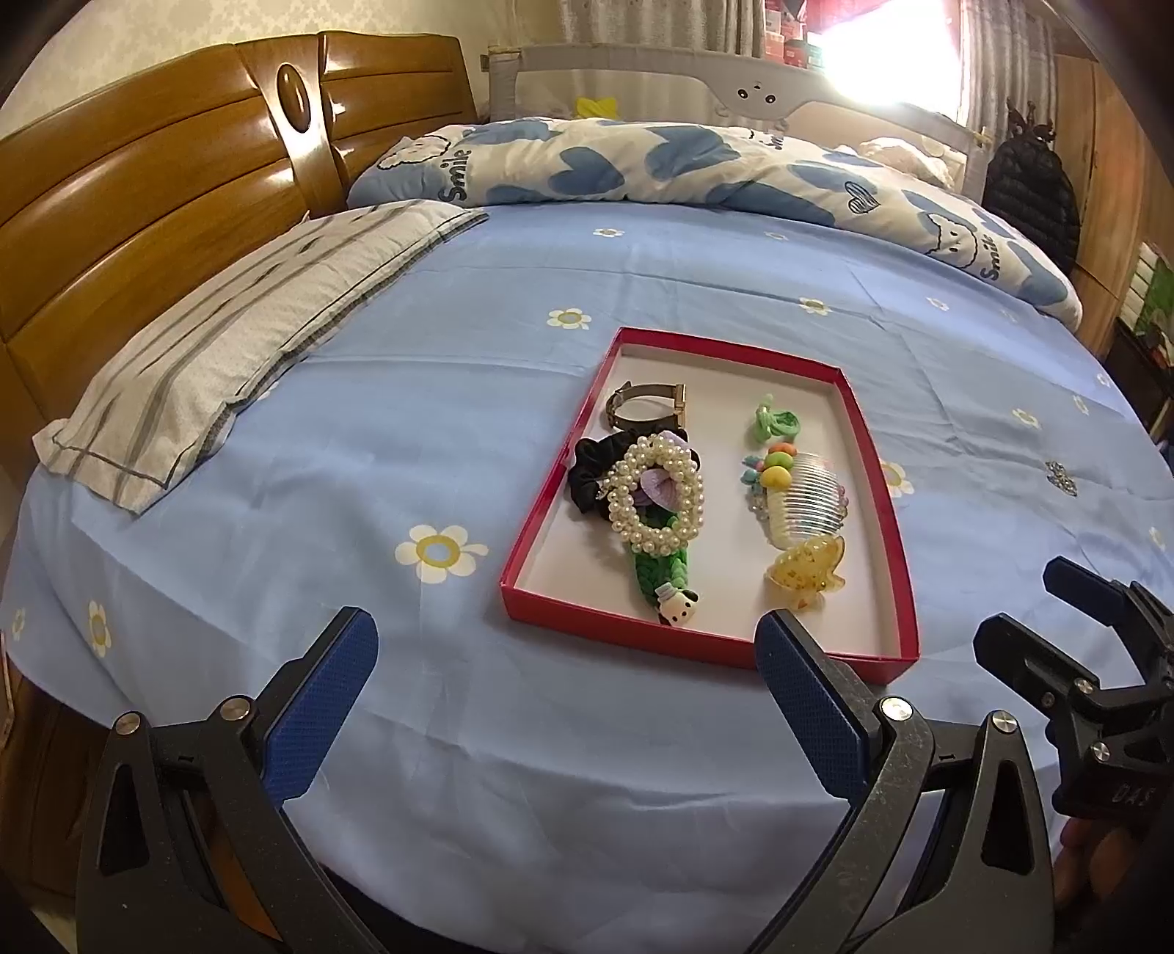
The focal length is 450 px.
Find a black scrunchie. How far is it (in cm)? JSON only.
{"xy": [596, 459], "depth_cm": 27.7}
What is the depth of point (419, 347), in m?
0.426
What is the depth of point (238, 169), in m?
0.548
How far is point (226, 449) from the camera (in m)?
0.326
